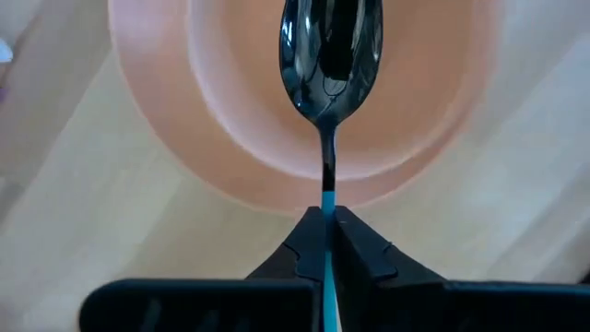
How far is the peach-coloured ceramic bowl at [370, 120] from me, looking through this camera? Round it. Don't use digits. Twenty-three centimetres
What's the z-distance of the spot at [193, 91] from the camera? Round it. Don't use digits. Twenty-two centimetres
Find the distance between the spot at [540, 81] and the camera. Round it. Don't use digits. Twenty-five centimetres
